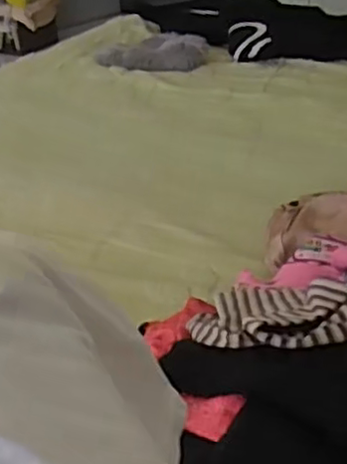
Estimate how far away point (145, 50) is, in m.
1.87
